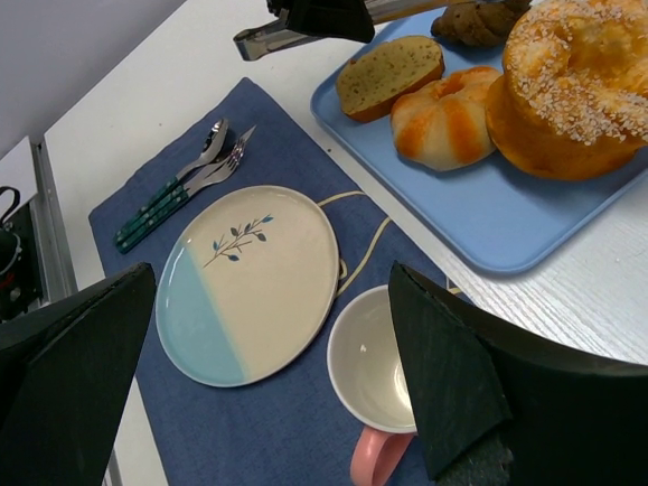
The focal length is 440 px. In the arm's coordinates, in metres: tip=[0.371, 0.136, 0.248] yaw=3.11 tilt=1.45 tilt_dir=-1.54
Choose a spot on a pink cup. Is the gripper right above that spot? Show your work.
Pink cup: at (363, 354)
Where the gripper would land: (414, 391)
Gap right in the image ≈ -0.014 m
Gap up in the image ≈ 0.011 m
Image right, in the arm's axes = (cos(yaw), sin(yaw)) = (cos(3.11), sin(3.11)) = (-1.000, 0.032)
Image up, in the arm's axes = (-sin(yaw), cos(yaw)) = (-0.032, -1.000)
Move = gap right × image right + gap up × image up = -0.014 × (-1.000, 0.032) + 0.011 × (-0.032, -1.000) = (0.014, -0.011) m
New position = tip + move = (0.371, 0.136) + (0.014, -0.011) = (0.385, 0.125) m
Length of the move = √(0.014² + (-0.011)²) = 0.018 m
Lined up (within 0.02 m)? 0.018 < 0.02, so yes
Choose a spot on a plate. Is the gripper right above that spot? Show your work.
Plate: at (249, 283)
Where the gripper would land: (414, 391)
Gap right in the image ≈ -0.147 m
Gap up in the image ≈ 0.112 m
Image right, in the arm's axes = (cos(yaw), sin(yaw)) = (cos(3.11), sin(3.11)) = (-1.000, 0.032)
Image up, in the arm's axes = (-sin(yaw), cos(yaw)) = (-0.032, -1.000)
Move = gap right × image right + gap up × image up = -0.147 × (-1.000, 0.032) + 0.112 × (-0.032, -1.000) = (0.143, -0.117) m
New position = tip + move = (0.371, 0.136) + (0.143, -0.117) = (0.514, 0.019) m
Length of the move = √(0.143² + (-0.117)²) = 0.185 m
Lined up (within 0.02 m)? 0.185 ≥ 0.02, so no
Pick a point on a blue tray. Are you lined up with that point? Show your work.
Blue tray: at (505, 217)
Where the gripper would land: (414, 391)
Gap right in the image ≈ 0.091 m
Gap up in the image ≈ 0.125 m
Image right, in the arm's axes = (cos(yaw), sin(yaw)) = (cos(3.11), sin(3.11)) = (-1.000, 0.032)
Image up, in the arm's axes = (-sin(yaw), cos(yaw)) = (-0.032, -1.000)
Move = gap right × image right + gap up × image up = 0.091 × (-1.000, 0.032) + 0.125 × (-0.032, -1.000) = (-0.095, -0.122) m
New position = tip + move = (0.371, 0.136) + (-0.095, -0.122) = (0.276, 0.014) m
Length of the move = √((-0.095)² + (-0.122)²) = 0.155 m
Lined up (within 0.02 m)? 0.155 ≥ 0.02, so no
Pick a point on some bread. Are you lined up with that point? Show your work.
Bread: at (405, 63)
Where the gripper would land: (414, 391)
Gap right in the image ≈ 0.041 m, ignoring height (the point only appears left of the landing spot because of the viewpoint)
Gap up in the image ≈ 0.308 m
Image right, in the arm's axes = (cos(yaw), sin(yaw)) = (cos(3.11), sin(3.11)) = (-1.000, 0.032)
Image up, in the arm's axes = (-sin(yaw), cos(yaw)) = (-0.032, -1.000)
Move = gap right × image right + gap up × image up = 0.041 × (-1.000, 0.032) + 0.308 × (-0.032, -1.000) = (-0.051, -0.307) m
New position = tip + move = (0.371, 0.136) + (-0.051, -0.307) = (0.320, -0.171) m
Length of the move = √((-0.051)² + (-0.307)²) = 0.311 m
Lined up (within 0.02 m)? 0.311 ≥ 0.02, so no
